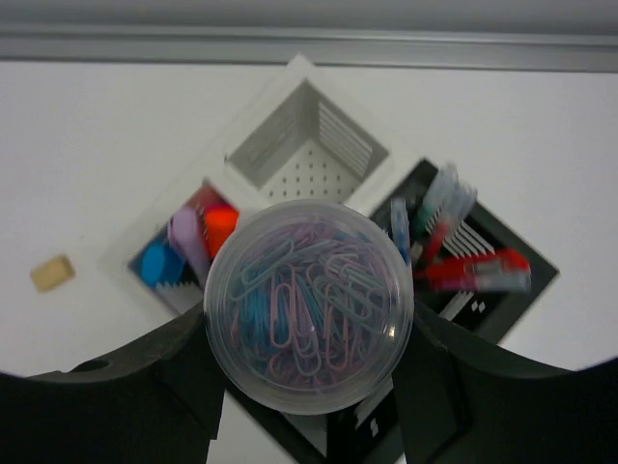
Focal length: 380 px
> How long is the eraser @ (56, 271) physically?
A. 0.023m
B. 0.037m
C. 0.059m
B. 0.037m
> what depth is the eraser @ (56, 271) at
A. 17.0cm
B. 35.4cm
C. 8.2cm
B. 35.4cm
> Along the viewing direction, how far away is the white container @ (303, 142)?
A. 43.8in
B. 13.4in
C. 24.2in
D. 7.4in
B. 13.4in
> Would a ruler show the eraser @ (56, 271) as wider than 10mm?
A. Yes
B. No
A. Yes
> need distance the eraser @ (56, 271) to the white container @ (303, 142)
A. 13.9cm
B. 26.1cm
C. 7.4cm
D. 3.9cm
B. 26.1cm
